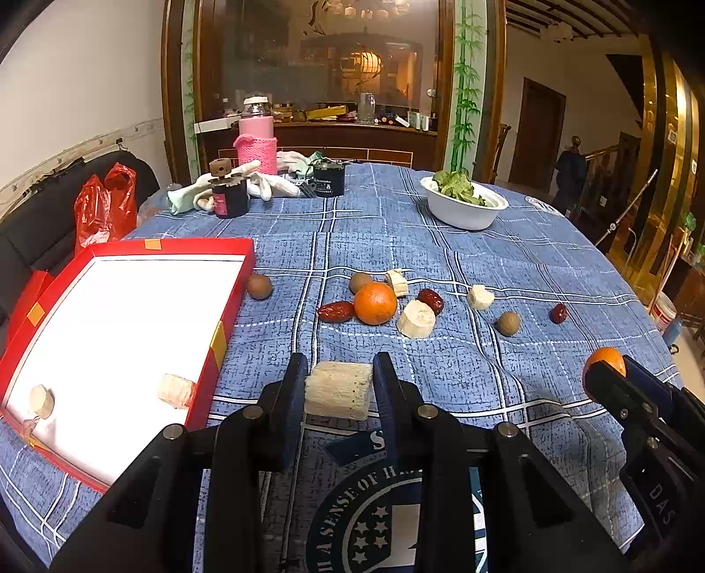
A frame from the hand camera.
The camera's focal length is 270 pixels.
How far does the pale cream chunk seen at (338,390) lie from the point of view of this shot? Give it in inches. 4.5 inches
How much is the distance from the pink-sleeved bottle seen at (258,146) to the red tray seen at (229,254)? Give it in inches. 10.9 inches
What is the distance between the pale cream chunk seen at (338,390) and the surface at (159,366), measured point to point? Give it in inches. 5.7 inches
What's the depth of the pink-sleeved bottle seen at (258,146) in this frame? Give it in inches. 17.1 inches
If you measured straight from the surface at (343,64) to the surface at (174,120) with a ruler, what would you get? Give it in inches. 39.5 inches
